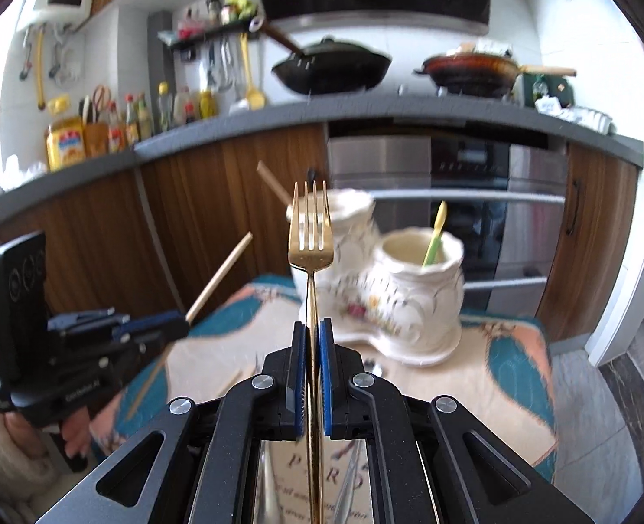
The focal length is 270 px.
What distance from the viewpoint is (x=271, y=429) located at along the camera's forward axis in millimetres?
64

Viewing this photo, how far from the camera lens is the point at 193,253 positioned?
0.624 metres

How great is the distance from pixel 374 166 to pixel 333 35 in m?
0.765

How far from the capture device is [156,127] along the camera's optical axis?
0.790 m

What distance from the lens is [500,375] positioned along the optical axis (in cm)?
20.7

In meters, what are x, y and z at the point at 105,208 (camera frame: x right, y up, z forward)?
(-0.473, 0.118, 0.435)

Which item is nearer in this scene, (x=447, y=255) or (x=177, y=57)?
(x=447, y=255)

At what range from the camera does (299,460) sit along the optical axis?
0.562 ft

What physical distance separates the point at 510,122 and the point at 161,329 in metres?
0.623

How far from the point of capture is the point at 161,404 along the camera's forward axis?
0.717ft

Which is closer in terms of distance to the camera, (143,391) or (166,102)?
(143,391)

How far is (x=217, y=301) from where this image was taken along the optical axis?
68.5cm

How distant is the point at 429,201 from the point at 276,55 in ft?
2.867

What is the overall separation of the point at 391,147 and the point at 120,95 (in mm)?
1022

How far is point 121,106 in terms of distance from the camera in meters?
0.648

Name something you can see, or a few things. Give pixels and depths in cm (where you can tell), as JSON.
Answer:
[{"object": "chopstick", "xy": [222, 272]}, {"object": "holder", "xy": [417, 294], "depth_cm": 20.2}, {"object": "gold fork", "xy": [310, 233], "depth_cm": 15.9}]

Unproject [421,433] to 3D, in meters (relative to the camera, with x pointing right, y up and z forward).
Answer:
(0.030, -0.050, 0.063)

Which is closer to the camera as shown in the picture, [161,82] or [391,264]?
[391,264]
